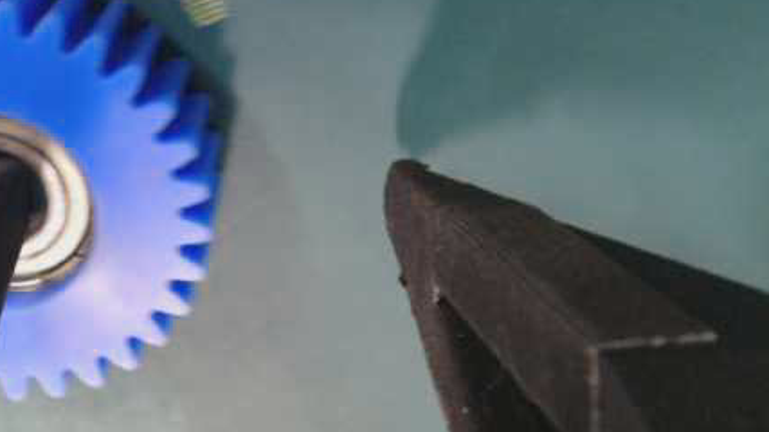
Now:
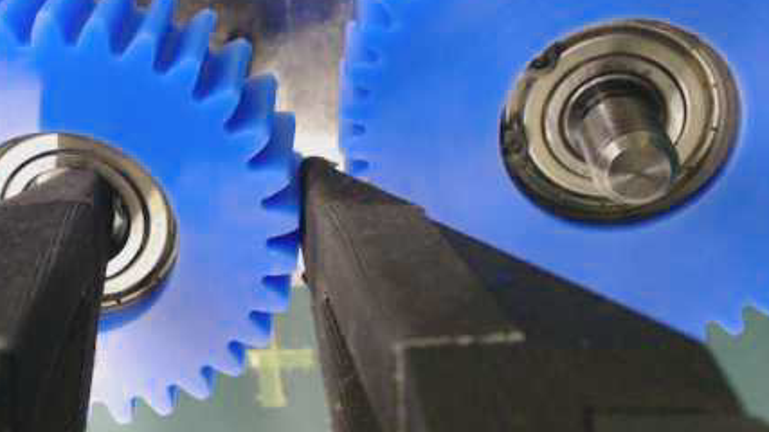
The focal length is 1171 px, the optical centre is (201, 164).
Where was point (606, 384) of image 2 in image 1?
on the gripper
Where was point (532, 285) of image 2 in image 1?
on the gripper
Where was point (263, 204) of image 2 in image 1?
moved
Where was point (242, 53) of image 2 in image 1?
moved
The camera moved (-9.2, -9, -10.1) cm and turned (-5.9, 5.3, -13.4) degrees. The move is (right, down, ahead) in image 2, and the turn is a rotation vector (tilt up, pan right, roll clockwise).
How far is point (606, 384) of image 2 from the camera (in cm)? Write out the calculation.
In image 1: it moves with the camera, so can't triangulate
Depth ≈ 8.4 cm
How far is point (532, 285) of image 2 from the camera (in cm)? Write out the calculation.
In image 1: it moves with the camera, so can't triangulate
Depth ≈ 10.3 cm
